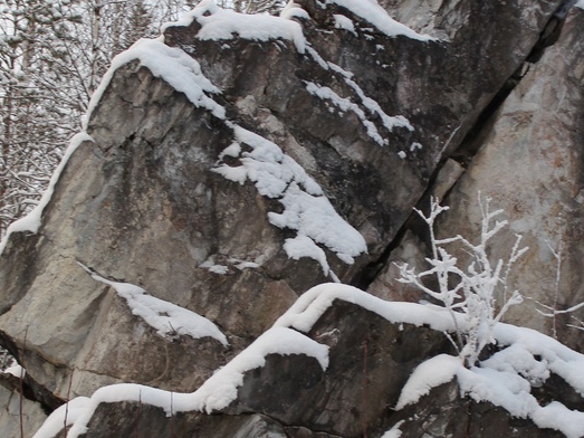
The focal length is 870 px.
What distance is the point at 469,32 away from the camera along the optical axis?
28.3ft

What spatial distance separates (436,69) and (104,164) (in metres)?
3.30

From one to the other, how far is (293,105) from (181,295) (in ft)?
6.75

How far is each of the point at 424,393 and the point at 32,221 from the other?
3.85 m

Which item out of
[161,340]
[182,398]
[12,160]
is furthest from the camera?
[12,160]

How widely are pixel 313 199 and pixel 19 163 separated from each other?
674 cm

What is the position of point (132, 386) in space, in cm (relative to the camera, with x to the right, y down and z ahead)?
(-91, 95, 489)

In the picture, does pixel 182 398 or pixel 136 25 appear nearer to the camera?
pixel 182 398

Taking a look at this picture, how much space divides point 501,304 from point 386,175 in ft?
5.16

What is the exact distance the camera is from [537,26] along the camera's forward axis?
28.4ft

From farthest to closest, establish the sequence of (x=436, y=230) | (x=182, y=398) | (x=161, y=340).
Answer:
(x=436, y=230) → (x=161, y=340) → (x=182, y=398)

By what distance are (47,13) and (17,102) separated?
52.8 inches

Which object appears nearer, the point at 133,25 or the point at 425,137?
the point at 425,137

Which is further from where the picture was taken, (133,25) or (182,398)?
(133,25)

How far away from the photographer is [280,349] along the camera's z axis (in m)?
5.13

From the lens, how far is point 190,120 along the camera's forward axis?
7523 mm

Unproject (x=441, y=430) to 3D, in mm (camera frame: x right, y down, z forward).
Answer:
(872, 1232, 4974)

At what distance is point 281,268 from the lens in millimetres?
7210

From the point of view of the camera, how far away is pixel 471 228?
8168 millimetres

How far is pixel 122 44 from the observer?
46.9 feet

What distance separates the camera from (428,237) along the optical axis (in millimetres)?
8001

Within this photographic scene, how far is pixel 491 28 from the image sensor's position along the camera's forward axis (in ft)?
28.3

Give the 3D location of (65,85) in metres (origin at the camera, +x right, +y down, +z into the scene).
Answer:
(-3.32, -1.94, 12.96)
